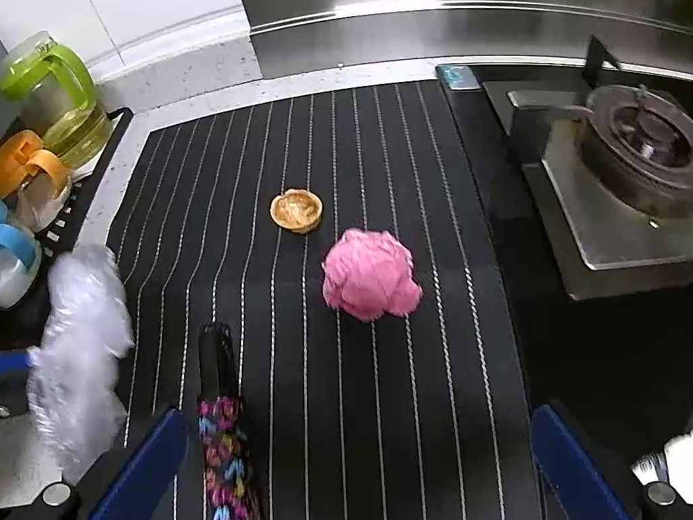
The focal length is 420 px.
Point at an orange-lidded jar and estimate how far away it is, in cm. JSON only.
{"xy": [19, 168], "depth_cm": 27.2}
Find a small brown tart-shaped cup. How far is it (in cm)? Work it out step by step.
Pixel: (295, 209)
Edges: (270, 211), (322, 211)
Apparent size = 322 − 270 = 52 px
Actual size ≈ 3.6 cm
Depth = focal length × actual size ÷ apparent size = 420 × 3.6 ÷ 52 = 29.1 cm
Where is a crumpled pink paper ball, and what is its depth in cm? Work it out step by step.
Pixel: (370, 273)
Edges: (323, 275), (413, 275)
Apparent size = 413 − 323 = 90 px
Actual size ≈ 4.8 cm
Depth = focal length × actual size ÷ apparent size = 420 × 4.8 ÷ 90 = 22.4 cm
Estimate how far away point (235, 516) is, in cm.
17.4
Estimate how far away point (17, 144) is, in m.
0.272
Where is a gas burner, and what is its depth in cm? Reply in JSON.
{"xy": [641, 148], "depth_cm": 23.1}
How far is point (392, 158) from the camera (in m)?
0.304
